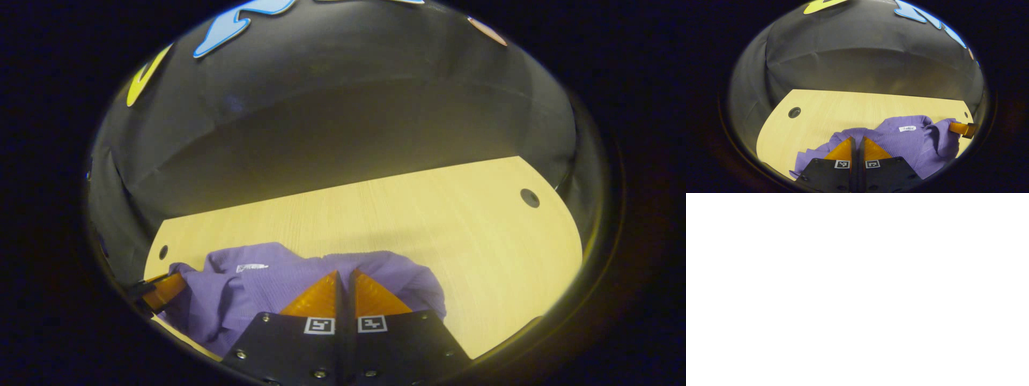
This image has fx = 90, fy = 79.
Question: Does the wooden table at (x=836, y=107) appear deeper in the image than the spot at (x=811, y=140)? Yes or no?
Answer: Yes

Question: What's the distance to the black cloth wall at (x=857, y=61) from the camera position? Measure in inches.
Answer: 10.3 inches from the camera.

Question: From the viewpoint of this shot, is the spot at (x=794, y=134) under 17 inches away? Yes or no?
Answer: Yes

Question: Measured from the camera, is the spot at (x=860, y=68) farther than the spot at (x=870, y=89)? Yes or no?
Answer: No

